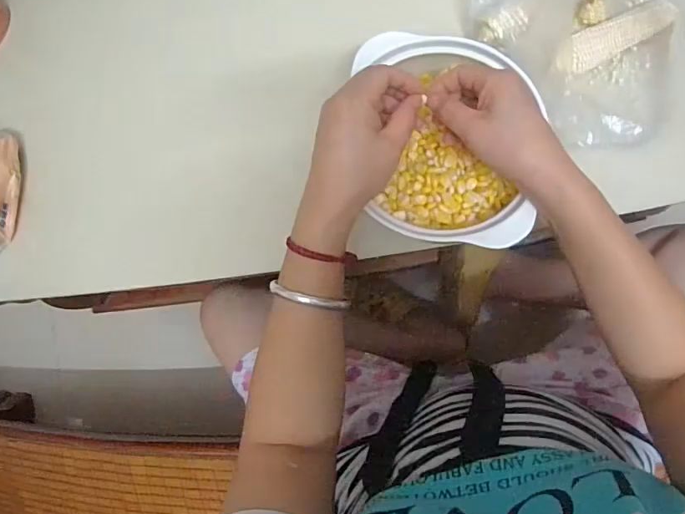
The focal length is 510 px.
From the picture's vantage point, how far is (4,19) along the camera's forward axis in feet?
1.985

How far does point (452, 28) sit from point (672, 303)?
1.222 ft

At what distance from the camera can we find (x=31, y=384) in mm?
1012

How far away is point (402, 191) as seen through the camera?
429 mm

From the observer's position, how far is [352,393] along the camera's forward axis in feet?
1.865

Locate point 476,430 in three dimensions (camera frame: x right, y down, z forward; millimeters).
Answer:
(101, 138, 377)

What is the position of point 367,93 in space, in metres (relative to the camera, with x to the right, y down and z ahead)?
(0.017, -0.115, 0.348)

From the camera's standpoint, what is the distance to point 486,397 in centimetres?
41.6

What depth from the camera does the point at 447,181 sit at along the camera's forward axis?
0.423m

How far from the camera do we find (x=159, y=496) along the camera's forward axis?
2.279 feet

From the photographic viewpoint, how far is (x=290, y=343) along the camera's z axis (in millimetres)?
367

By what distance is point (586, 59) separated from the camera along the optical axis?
0.441m

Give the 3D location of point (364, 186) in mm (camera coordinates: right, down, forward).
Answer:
(16, -50, 364)
